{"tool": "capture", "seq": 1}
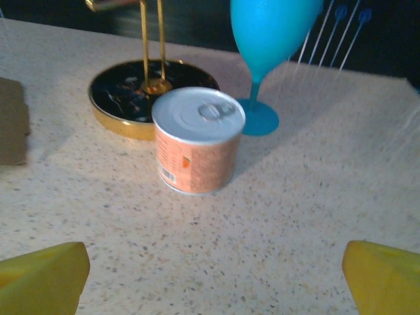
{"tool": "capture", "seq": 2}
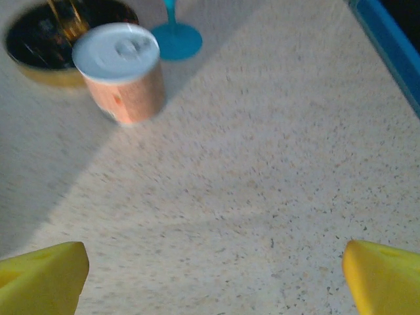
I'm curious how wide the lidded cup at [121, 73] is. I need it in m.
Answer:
Roughly 0.071 m.
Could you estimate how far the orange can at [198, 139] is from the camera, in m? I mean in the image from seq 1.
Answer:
That's 0.187 m.
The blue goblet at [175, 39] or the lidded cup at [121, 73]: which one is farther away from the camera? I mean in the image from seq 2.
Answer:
That would be the blue goblet.
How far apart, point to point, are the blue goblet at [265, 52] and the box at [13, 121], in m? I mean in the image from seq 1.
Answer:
Approximately 0.266 m.
